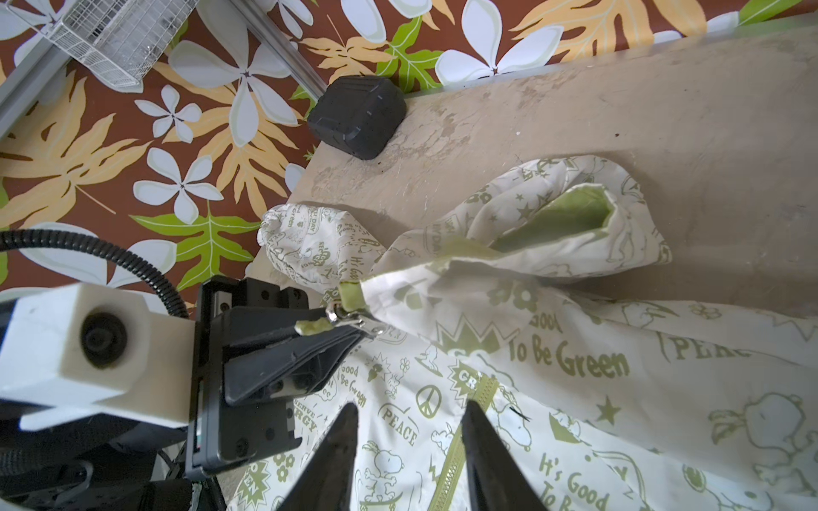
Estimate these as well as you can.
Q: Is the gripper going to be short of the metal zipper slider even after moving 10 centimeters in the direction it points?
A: no
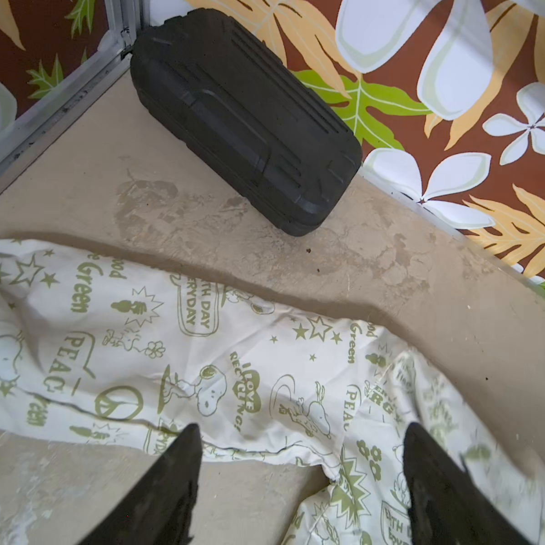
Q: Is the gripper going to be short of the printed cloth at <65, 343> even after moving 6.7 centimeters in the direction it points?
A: yes
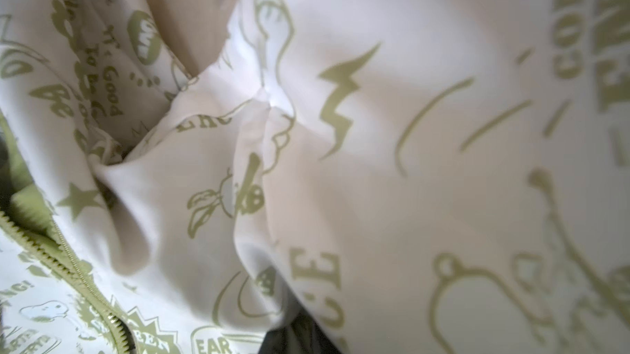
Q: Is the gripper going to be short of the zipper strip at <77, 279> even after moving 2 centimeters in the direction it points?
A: yes
